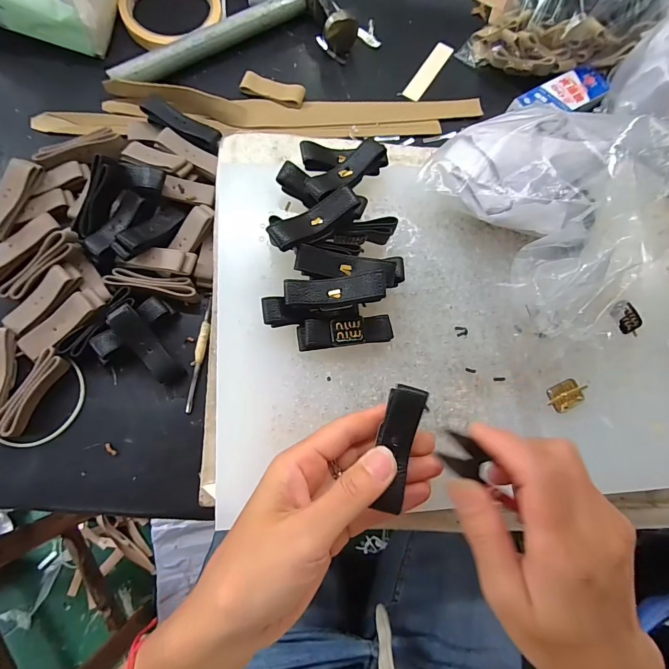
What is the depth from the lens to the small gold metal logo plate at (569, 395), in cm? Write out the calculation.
Edge pixels: (549, 405), (586, 385)
Real span across the view ≈ 3.0 cm
Span in pixels = sqrt((586 - 549)^2 + (405 - 385)^2) = 42 px
Focal length ≈ 380 px
Depth = focal length * real span / span in pixels = 380 * 3.0 / 42 = 27.1 cm
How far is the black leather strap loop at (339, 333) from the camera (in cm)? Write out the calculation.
Edge pixels: (297, 337), (391, 326)
Real span across the view ≈ 6.6 cm
Span in pixels = sqrt((391 - 297)^2 + (337 - 326)^2) = 95 px
Depth = focal length * real span / span in pixels = 380 * 6.6 / 95 = 26.4 cm
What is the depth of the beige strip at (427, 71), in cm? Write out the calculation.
Edge pixels: (447, 45), (408, 99)
Real span across the view ≈ 6.9 cm
Span in pixels = sqrt((447 - 408)^2 + (99 - 45)^2) = 67 px
Depth = focal length * real span / span in pixels = 380 * 6.9 / 67 = 39.1 cm
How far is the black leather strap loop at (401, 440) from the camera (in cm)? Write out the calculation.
Edge pixels: (409, 386), (380, 511)
Real span across the view ≈ 6.9 cm
Span in pixels = sqrt((409 - 380)^2 + (511 - 386)^2) = 128 px
Depth = focal length * real span / span in pixels = 380 * 6.9 / 128 = 20.5 cm
